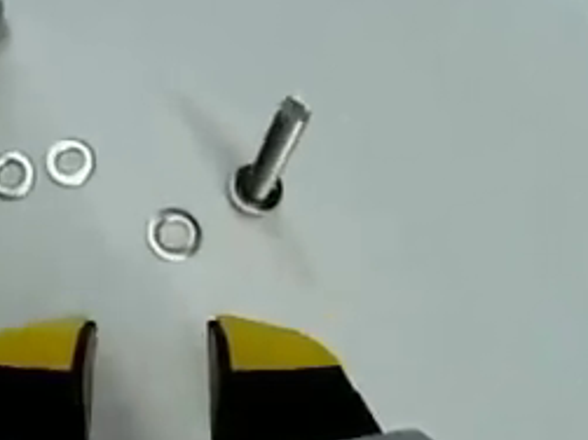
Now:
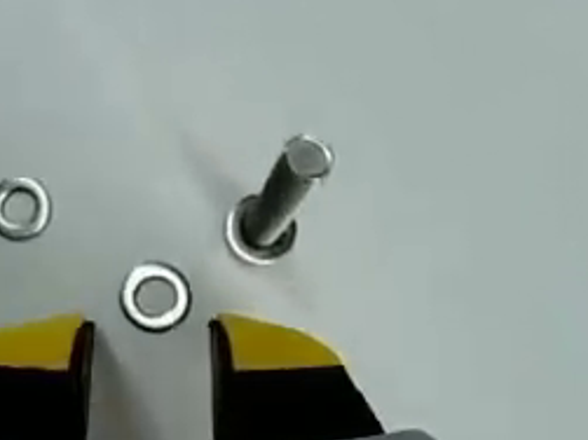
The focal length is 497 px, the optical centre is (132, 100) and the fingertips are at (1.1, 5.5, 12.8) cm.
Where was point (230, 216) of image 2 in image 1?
[232, 180]
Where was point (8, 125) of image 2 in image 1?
[64, 101]
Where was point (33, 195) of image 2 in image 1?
[81, 154]
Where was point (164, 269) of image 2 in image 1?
[180, 215]
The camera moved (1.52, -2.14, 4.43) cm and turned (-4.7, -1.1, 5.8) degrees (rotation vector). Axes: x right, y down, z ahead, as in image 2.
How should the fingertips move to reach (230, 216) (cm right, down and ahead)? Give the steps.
In image 1: (232, 180)
Lens distortion: small
Corrected for the turn = (232, 180) rotated by (4.7, 1.1, -5.8) degrees = (247, 128)
Disparity in y = 128 - 216 = -88 px
Pixels from centre = 128 - 100 = 28 px
Depth = (focal length · move down - pixels from centre · move ahead) / disparity = (497 · (-2.14) - 28 · 4.43) / (-88) = (-1063.58 - 124.04) / (-88) = -1187.62 / (-88) = 13.5 cm
Right of the camera = (x - centre x) · depth / focal length = (230 - 132) · 13.5 / 497 = 2.7 cm
Down from the camera = (y - centre y) · depth / focal length = (216 - 100) · 13.5 / 497 = 3.2 cm
From the fingertips = (right, down, depth) - fingertips = (2.7, 3.2, 13.5) - (1.1, 5.5, 12.8) = (1.6, -2.3, 0.7) cm
Between the fingers? no
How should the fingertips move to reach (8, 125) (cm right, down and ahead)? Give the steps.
In image 1: (64, 101)
Lens distortion: small
Corrected for the turn = (64, 101) rotated by (4.7, 1.1, -5.8) degrees = (72, 67)
Disparity in x = 72 - 8 = 64 px
Pixels from centre = 72 - 132 = -60 px
Depth = (focal length · move right - pixels from centre · move ahead) / disparity = (497 · 1.52 - (-60) · 4.43) / 64 = (755.44 - (-265.8)) / 64 = 1021.24 / 64 = 16.0 cm
Right of the camera = (x - centre x) · depth / focal length = (8 - 132) · 16.0 / 497 = -4.0 cm
Down from the camera = (y - centre y) · depth / focal length = (125 - 100) · 16.0 / 497 = 0.8 cm
From the fingertips = (right, down, depth) - fingertips = (-4.0, 0.8, 16.0) - (1.1, 5.5, 12.8) = (-5.1, -4.7, 3.2) cm
Between the fingers? no
